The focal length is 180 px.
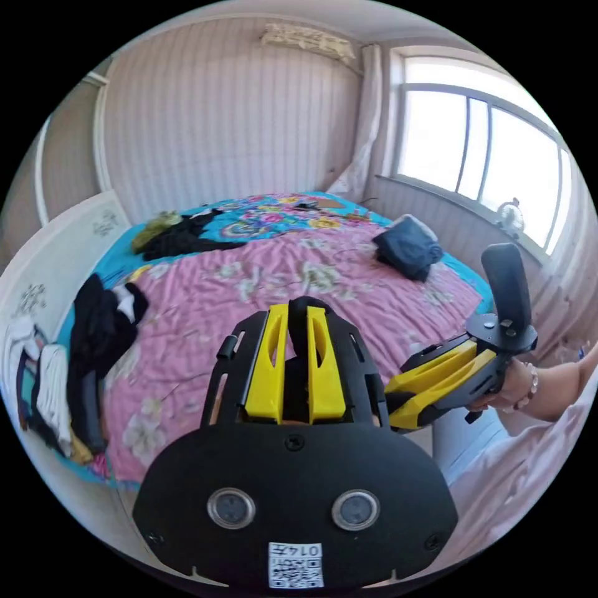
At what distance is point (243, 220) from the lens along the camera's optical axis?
1277 mm

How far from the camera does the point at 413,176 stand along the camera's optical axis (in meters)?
1.640

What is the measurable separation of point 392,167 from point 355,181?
59.5 centimetres

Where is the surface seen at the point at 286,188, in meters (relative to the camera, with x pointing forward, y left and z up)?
(2.055, 0.213, 1.562)

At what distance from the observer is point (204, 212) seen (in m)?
1.331

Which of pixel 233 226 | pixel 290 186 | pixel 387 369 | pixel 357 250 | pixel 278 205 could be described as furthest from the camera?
pixel 290 186

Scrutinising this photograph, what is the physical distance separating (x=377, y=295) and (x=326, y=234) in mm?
613

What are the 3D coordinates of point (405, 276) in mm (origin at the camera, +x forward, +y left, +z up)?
(797, -527, 145)

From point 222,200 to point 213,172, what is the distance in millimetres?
378

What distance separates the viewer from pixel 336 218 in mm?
1382

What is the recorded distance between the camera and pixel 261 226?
117.0cm

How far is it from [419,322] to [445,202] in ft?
5.879

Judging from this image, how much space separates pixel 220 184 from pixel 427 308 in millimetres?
2332

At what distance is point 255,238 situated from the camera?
40.12 inches

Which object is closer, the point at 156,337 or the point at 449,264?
the point at 156,337

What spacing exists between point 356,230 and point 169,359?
1344 millimetres

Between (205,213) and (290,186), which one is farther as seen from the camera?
(290,186)

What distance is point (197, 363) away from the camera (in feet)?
1.427

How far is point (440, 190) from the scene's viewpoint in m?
1.375

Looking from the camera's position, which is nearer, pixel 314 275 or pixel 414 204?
pixel 314 275

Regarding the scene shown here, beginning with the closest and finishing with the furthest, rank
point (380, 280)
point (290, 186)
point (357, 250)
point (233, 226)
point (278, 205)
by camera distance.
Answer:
1. point (380, 280)
2. point (357, 250)
3. point (233, 226)
4. point (278, 205)
5. point (290, 186)

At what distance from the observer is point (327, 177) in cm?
214.3

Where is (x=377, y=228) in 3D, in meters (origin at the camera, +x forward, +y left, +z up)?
(1.282, -0.613, 0.619)
